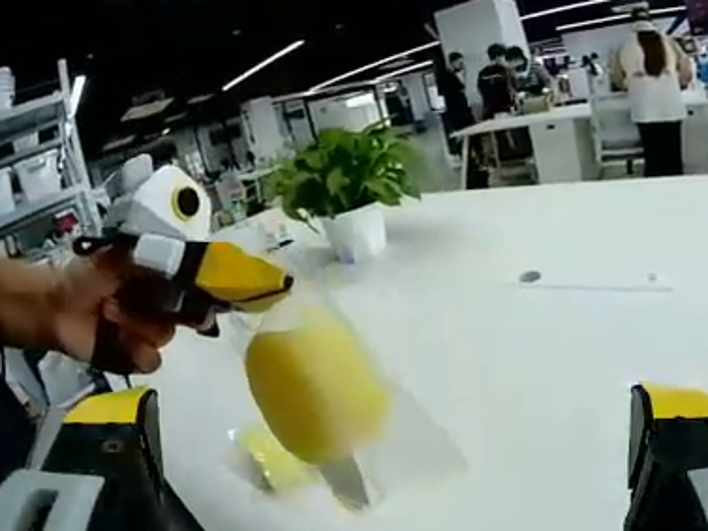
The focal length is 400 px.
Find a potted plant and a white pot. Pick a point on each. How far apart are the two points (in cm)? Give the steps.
Potted plant: at (348, 175), depth ≈ 87.3 cm
White pot: at (357, 235), depth ≈ 92.6 cm
Gap across the image ≈ 13.7 cm
Depth gap = 92.6 - 87.3 = 5.3 cm
Straight-line distance = sqrt(gap across the image^2 + depth gap^2) = sqrt(13.7^2 + 5.3^2) = 14.7 cm
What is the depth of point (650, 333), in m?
0.40
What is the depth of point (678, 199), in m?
0.75
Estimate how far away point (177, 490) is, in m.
0.33
